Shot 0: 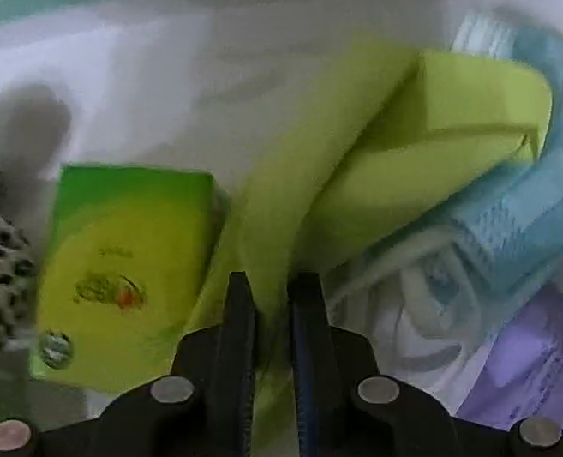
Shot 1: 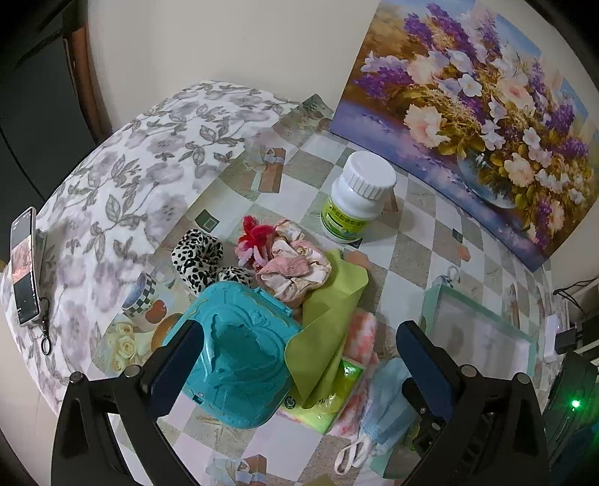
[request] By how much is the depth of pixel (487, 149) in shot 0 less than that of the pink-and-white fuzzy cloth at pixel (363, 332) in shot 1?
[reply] 75 mm.
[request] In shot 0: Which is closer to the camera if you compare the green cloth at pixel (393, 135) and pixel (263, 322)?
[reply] Pixel (263, 322).
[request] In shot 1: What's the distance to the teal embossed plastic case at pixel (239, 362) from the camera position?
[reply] 120 mm.
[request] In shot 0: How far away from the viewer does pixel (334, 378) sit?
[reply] 85 mm.
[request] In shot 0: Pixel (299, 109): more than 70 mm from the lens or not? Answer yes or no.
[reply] Yes.
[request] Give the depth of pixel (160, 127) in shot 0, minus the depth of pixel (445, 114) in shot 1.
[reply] -98 mm.
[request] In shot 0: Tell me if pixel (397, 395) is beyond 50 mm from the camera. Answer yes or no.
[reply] Yes.
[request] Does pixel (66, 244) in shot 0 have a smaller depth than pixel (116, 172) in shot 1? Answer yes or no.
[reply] Yes.
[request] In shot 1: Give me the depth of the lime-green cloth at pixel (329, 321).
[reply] 162 mm.
